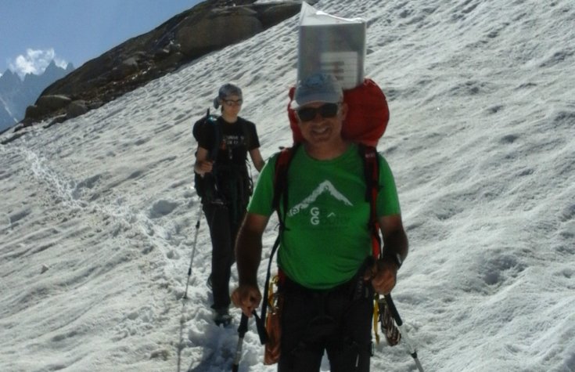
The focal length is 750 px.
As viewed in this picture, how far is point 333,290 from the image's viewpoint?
3.81 m

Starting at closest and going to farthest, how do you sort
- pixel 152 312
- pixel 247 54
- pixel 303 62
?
pixel 303 62
pixel 152 312
pixel 247 54

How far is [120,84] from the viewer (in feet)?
93.5

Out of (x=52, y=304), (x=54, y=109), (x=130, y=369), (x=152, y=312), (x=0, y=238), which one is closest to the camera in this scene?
(x=130, y=369)

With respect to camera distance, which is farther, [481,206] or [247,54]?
[247,54]

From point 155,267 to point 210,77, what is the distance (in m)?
13.7

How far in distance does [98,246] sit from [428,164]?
16.2 feet

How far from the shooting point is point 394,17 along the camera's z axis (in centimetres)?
1895

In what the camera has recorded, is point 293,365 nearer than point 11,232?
Yes

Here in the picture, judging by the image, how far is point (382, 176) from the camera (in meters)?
3.75

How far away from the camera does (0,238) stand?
13695mm

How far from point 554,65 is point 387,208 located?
9.38 meters

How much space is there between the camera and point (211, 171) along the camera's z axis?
22.1 ft

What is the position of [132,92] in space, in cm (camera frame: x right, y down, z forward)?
(-521, -313, 2530)

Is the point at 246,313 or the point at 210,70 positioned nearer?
the point at 246,313

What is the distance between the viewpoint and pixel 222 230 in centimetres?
668

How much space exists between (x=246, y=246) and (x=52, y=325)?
5.16m

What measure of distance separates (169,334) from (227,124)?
6.60 ft

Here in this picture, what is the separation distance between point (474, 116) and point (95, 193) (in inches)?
293

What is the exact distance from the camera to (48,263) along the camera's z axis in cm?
1106

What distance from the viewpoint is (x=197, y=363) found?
624cm

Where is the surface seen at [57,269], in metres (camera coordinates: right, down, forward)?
(-3.27, 1.18, 10.69)

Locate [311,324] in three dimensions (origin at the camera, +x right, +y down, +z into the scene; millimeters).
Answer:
(122, 697, 3783)
